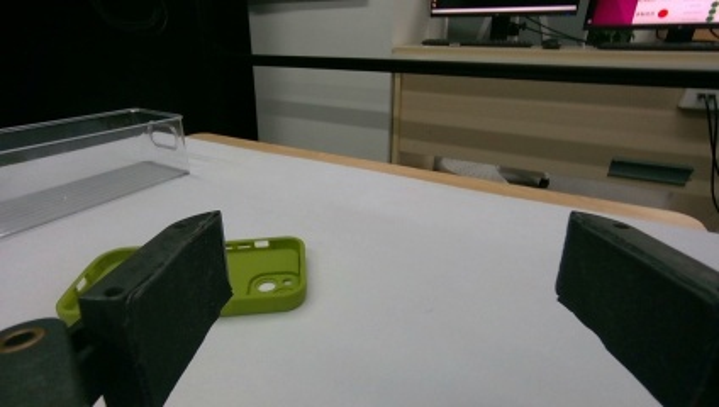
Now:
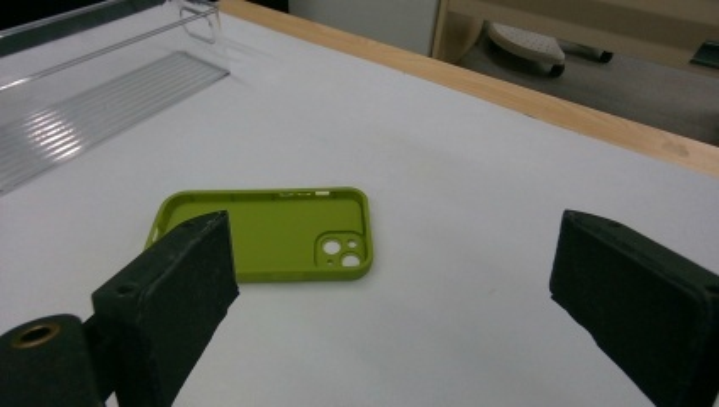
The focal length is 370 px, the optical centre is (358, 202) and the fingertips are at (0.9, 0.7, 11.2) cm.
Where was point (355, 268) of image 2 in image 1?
[290, 293]
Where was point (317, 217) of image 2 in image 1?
[254, 264]
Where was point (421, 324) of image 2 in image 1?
[356, 343]
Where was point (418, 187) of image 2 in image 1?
[356, 238]
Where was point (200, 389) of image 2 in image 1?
out of view
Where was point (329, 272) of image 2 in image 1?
[260, 301]
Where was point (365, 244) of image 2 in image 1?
[300, 280]
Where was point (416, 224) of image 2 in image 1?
[353, 264]
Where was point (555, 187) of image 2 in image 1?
[504, 236]
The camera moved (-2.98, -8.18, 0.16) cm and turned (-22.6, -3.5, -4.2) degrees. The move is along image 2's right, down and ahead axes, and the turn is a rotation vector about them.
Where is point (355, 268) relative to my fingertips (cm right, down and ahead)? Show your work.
Same point in image 1: (290, 293)
Lens distortion: small
Without the rotation = (290, 293) rotated by (22.6, 3.5, 4.2) degrees = (313, 140)
Shift in y = 140 − 268 = -128 px
Pixels from centre = 140 − 202 = -62 px
Depth = (focal length × move down − pixels from centre × move ahead) ÷ shift = (370 × (-8.18) − (-62) × 0.16) ÷ (-128) = (-3026.6 − (-9.92)) ÷ (-128) = -3016.68 ÷ (-128) = 23.6 cm
Right of the camera = (x − centre x) × depth ÷ focal length = (355 − 358) × 23.6 ÷ 370 = -0.2 cm
Down from the camera = (y − centre y) × depth ÷ focal length = (268 − 202) × 23.6 ÷ 370 = 4.2 cm
Offset = (right, down, depth) − fingertips = (-0.2, 4.2, 23.6) − (0.9, 0.7, 11.2) = (-1.1, 3.5, 12.4) cm
Between the fingers? no
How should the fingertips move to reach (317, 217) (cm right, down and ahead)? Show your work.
Same point in image 1: (254, 264)
Lens distortion: small
Without the rotation = (254, 264) rotated by (22.6, 3.5, 4.2) degrees = (278, 109)
Shift in y = 109 − 217 = -108 px
Pixels from centre = 109 − 202 = -93 px
Depth = (focal length × move down − pixels from centre × move ahead) ÷ shift = (370 × (-8.18) − (-93) × 0.16) ÷ (-108) = (-3026.6 − (-14.88)) ÷ (-108) = -3011.72 ÷ (-108) = 27.9 cm
Right of the camera = (x − centre x) × depth ÷ focal length = (317 − 358) × 27.9 ÷ 370 = -3.1 cm
Down from the camera = (y − centre y) × depth ÷ focal length = (217 − 202) × 27.9 ÷ 370 = 1.1 cm
Offset = (right, down, depth) − fingertips = (-3.1, 1.1, 27.9) − (0.9, 0.7, 11.2) = (-4.0, 0.4, 16.7) cm
Between the fingers? no
